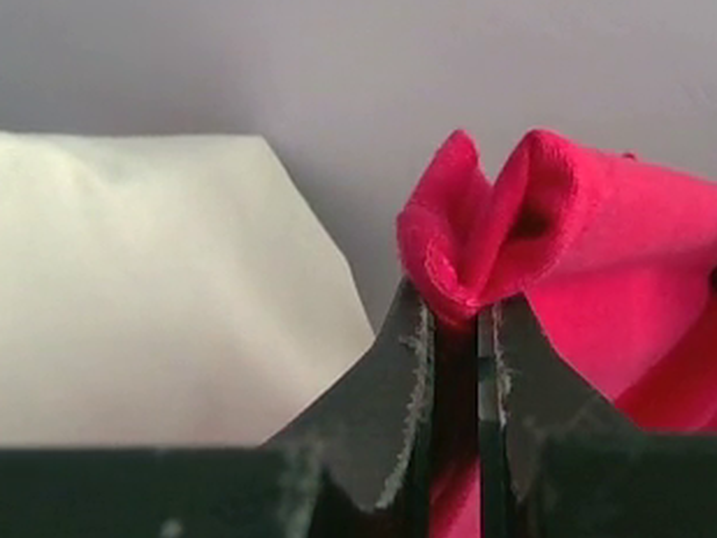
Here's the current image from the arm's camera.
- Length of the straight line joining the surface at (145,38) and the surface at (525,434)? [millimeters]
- 438 millimeters
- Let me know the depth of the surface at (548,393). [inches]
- 3.8 inches
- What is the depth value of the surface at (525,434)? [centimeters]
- 8.4 centimeters
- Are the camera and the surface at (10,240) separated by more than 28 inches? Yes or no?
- no
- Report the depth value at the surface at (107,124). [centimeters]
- 51.0 centimeters
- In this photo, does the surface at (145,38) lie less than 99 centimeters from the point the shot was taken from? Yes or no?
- yes
